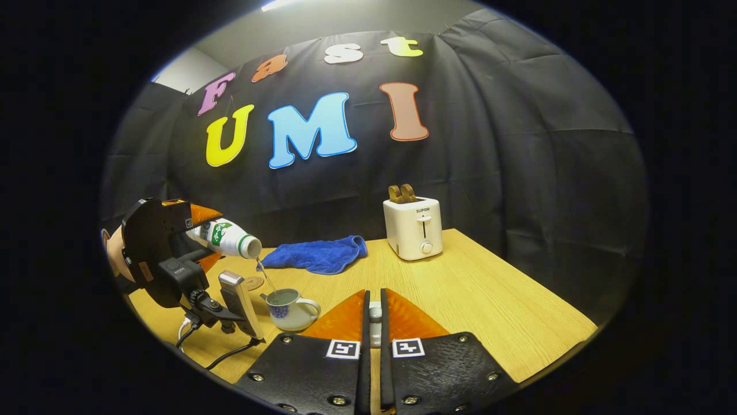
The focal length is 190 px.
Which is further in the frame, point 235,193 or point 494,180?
point 235,193

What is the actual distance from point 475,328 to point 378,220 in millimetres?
569

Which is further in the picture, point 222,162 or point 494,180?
point 222,162

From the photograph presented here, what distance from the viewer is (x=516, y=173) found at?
46.8 cm

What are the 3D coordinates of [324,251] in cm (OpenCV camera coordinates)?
(-15.0, 14.8, 59.0)

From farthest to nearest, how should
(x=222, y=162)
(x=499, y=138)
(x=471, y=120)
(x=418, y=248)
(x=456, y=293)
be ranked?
(x=222, y=162), (x=471, y=120), (x=499, y=138), (x=418, y=248), (x=456, y=293)

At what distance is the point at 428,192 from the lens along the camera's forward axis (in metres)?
0.690

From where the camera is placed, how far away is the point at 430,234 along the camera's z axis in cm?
44.8

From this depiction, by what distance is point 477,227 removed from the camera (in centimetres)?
62.3

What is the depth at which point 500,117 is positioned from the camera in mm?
470

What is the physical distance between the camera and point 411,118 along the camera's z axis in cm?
64.2

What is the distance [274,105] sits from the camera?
63.5 cm

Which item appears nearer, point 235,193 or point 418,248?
point 418,248

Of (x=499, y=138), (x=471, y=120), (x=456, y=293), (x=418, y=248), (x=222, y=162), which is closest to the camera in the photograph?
(x=456, y=293)

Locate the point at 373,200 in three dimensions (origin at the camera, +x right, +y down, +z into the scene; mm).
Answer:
(15, -52, 701)

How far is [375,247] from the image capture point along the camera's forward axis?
2.090 feet

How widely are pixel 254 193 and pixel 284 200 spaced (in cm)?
16.4

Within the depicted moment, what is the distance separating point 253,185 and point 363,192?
1.620ft

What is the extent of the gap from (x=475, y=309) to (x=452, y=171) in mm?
595

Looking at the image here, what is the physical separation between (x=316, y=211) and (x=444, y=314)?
611 millimetres

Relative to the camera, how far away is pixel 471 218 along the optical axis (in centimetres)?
63.9

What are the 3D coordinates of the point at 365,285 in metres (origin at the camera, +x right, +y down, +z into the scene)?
(-0.009, 0.185, 0.383)

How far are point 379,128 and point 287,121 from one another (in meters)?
0.403
